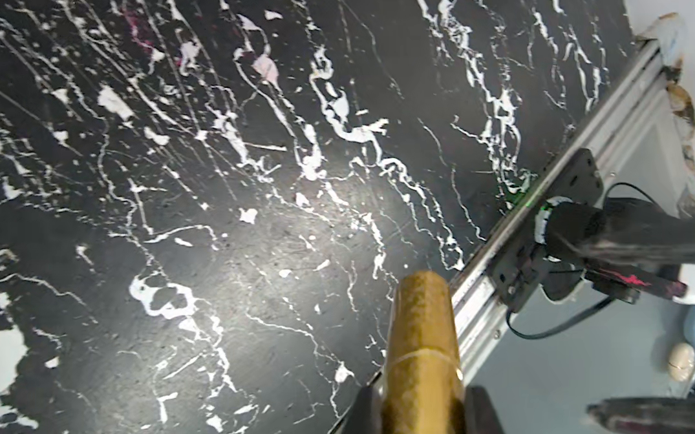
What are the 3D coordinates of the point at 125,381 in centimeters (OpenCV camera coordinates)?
(-13.5, 9.5, 32.1)

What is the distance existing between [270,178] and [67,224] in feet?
0.381

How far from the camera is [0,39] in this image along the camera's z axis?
0.258 metres

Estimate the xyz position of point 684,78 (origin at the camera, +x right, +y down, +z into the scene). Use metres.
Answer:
(0.468, -0.179, 0.513)

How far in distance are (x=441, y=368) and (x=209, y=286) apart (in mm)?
251

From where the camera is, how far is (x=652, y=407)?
0.411 feet

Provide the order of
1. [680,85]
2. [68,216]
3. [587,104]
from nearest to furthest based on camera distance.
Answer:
[68,216] < [587,104] < [680,85]

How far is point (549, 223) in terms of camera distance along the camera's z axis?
1.431ft

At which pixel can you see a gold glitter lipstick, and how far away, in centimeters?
[423,433], 9.0 centimeters

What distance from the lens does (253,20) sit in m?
0.303

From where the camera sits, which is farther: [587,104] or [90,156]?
[587,104]

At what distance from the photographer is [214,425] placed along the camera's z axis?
352 millimetres

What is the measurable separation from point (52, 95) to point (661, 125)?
0.665 metres

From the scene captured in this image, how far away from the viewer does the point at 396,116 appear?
14.32 inches

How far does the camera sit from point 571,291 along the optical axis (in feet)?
1.663

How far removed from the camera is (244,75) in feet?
1.014

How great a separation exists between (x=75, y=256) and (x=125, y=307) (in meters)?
0.041
